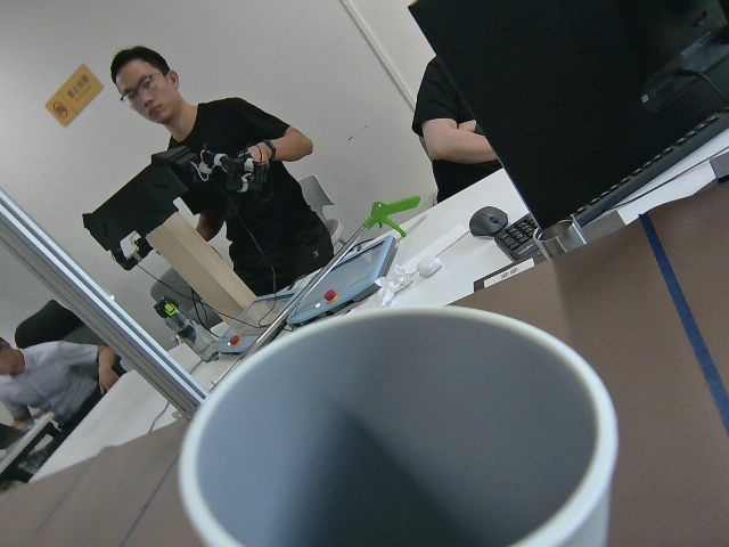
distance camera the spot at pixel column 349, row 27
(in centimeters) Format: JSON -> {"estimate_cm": 239.7}
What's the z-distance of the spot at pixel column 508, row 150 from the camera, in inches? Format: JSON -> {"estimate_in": 24.6}
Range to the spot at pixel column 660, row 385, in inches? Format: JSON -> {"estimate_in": 16.8}
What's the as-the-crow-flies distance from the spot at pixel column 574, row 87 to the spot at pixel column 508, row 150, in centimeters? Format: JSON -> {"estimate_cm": 10.1}
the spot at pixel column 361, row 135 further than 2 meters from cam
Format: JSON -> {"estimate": true}
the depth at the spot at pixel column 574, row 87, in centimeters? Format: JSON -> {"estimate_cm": 60.5}
